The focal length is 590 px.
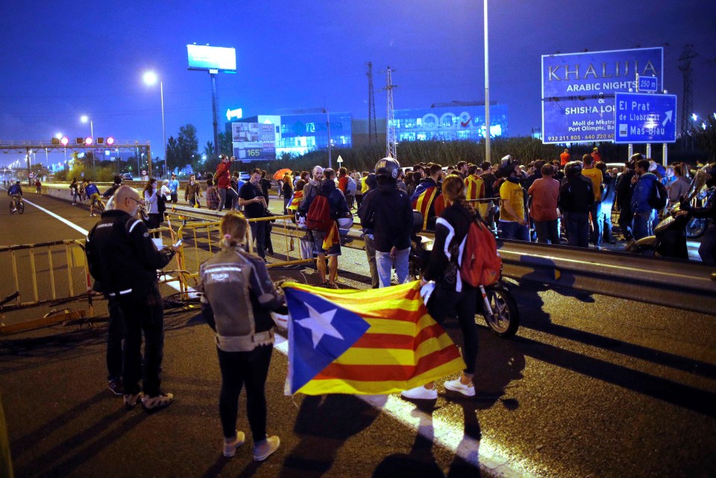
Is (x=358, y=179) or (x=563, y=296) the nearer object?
(x=563, y=296)

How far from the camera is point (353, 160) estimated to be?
71.8 meters

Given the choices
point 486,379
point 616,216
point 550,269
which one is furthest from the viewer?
point 616,216

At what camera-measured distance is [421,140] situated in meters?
63.9

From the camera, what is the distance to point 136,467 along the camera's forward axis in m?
4.09

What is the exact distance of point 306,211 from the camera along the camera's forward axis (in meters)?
9.96

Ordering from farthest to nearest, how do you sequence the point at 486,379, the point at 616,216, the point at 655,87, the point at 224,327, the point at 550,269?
the point at 655,87 → the point at 616,216 → the point at 550,269 → the point at 486,379 → the point at 224,327

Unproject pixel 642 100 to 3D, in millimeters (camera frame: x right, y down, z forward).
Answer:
(10419, -5066, 21625)

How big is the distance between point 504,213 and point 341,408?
6.80 metres

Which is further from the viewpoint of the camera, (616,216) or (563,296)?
(616,216)

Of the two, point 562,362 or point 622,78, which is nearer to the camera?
point 562,362

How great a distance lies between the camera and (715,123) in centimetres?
2548

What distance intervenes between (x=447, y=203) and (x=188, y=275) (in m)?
5.41

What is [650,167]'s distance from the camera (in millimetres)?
15141

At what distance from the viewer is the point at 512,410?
476 cm

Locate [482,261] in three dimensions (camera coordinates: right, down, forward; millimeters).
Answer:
(1051, 193, 5000)

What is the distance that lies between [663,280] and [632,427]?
2.00 metres

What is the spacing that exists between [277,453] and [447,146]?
50.2m

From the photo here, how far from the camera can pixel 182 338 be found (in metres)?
7.13

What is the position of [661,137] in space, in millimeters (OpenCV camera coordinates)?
(11150, -3744, 21719)

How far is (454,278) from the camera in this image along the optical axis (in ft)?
16.4

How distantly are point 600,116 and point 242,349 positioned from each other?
2769cm

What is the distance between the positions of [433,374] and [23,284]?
957 centimetres
